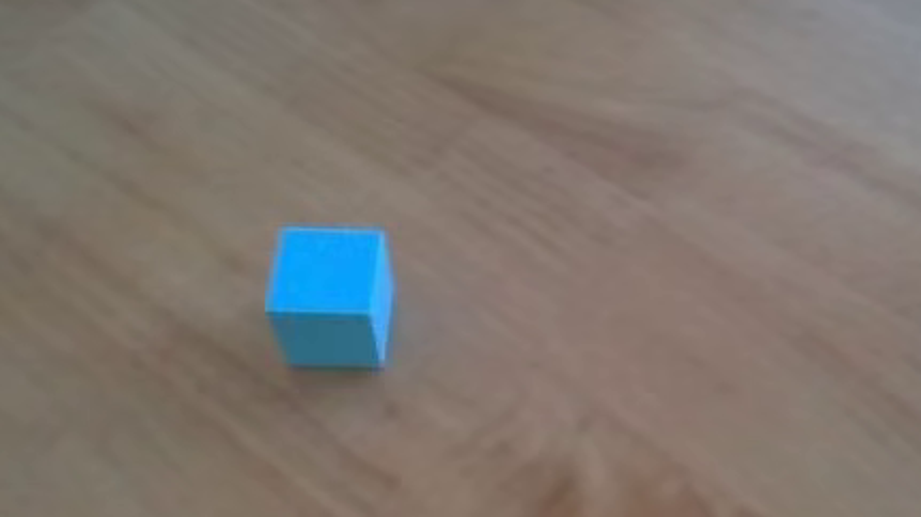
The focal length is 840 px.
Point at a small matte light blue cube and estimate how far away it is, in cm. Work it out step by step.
Pixel: (332, 289)
Opposite edges: (329, 227), (329, 366)
Size in pixels = 366 - 227 = 139 px
Actual size ≈ 4.2 cm
Depth = focal length × actual size / size in pixels = 840 × 4.2 / 139 = 25.4 cm
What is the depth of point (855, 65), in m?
0.33
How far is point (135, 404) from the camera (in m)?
0.25
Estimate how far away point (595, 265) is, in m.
0.28
